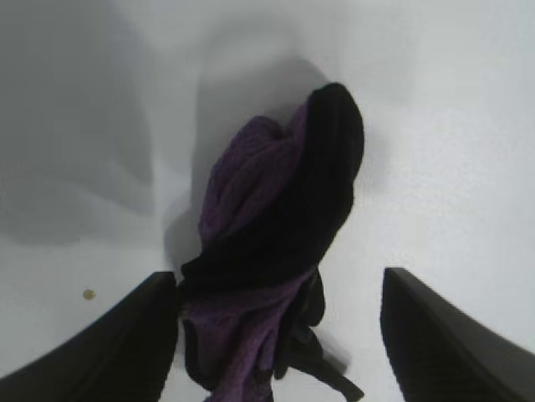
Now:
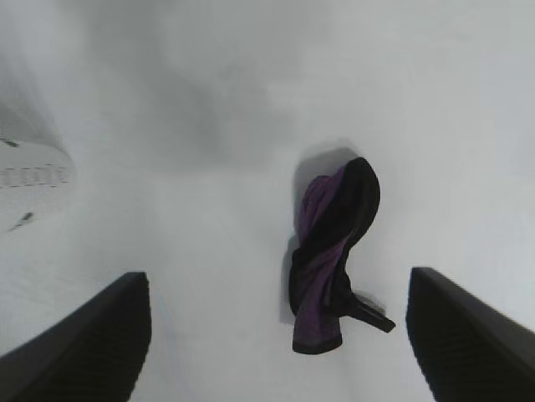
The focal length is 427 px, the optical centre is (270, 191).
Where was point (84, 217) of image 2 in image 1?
out of view
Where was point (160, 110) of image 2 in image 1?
out of view
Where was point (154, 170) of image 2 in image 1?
out of view
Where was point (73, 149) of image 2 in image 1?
out of view
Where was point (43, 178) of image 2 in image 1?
out of view
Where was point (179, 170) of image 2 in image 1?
out of view
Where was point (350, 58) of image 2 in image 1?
out of view
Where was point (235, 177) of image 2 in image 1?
out of view
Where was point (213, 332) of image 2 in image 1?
out of view
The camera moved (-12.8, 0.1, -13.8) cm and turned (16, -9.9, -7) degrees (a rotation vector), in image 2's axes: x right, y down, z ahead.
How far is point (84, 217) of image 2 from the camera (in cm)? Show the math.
Match in image 1: out of view, so can't triangulate
Estimated depth ~ 34.3 cm
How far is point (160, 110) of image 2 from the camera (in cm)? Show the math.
Match in image 1: out of view, so can't triangulate
Estimated depth ~ 32.2 cm
